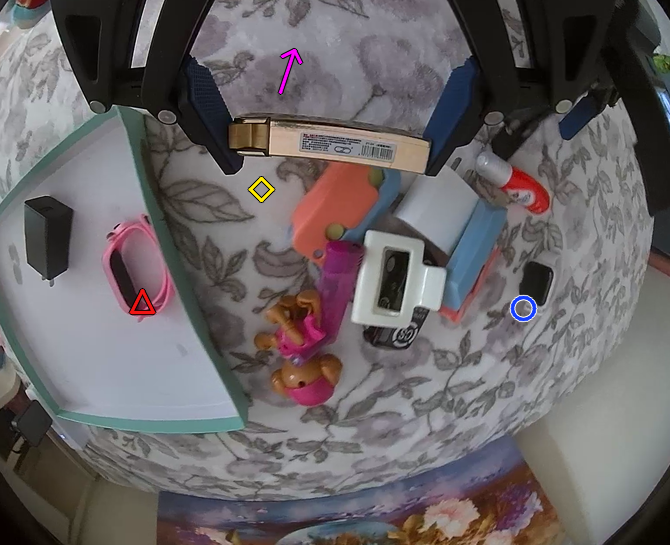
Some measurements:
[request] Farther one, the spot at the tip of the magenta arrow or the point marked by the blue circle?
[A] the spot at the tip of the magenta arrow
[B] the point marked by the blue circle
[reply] B
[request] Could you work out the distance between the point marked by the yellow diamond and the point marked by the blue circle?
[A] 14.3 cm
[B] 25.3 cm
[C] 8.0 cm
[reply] B
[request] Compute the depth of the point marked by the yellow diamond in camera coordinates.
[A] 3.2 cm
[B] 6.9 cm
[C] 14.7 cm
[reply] C
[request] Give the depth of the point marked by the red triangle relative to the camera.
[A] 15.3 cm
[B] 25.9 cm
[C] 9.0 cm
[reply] A
